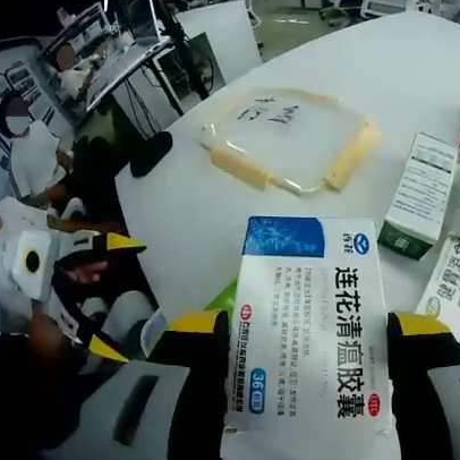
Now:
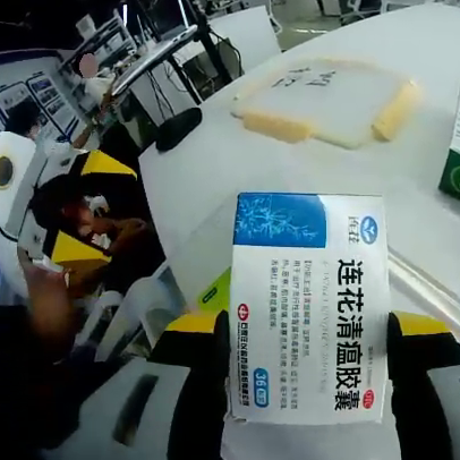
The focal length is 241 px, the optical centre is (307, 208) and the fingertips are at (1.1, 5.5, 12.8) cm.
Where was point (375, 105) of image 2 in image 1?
[331, 151]
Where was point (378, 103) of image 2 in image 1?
[334, 149]
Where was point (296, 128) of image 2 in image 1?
[257, 171]
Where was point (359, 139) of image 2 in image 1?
[312, 188]
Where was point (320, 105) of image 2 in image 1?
[280, 146]
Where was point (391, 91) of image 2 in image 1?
[348, 135]
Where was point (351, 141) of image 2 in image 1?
[304, 189]
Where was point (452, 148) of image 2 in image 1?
[387, 220]
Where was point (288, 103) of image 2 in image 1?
[251, 141]
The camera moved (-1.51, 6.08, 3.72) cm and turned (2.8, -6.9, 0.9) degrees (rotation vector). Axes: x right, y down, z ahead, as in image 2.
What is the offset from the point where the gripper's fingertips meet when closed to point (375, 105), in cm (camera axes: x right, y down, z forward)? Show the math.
Match in image 1: (331, 151)
Lens distortion: too large to triangulate
Depth by eye: about 25.0 cm
Right of the camera: about 7.8 cm
Down from the camera: about -11.7 cm
Offset = (right, down, depth) - fingertips = (7.8, -11.7, 25.0) - (1.1, 5.5, 12.8) = (6.7, -17.2, 12.2) cm
If I closed now, would that point be between the fingertips? no
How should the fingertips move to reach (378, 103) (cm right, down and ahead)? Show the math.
Match in image 1: (334, 149)
Lens distortion: too large to triangulate
Depth by eye: about 25.0 cm
Right of the camera: about 8.3 cm
Down from the camera: about -12.1 cm
Offset = (right, down, depth) - fingertips = (8.3, -12.1, 25.0) - (1.1, 5.5, 12.8) = (7.2, -17.6, 12.2) cm
If I closed now, would that point be between the fingertips? no
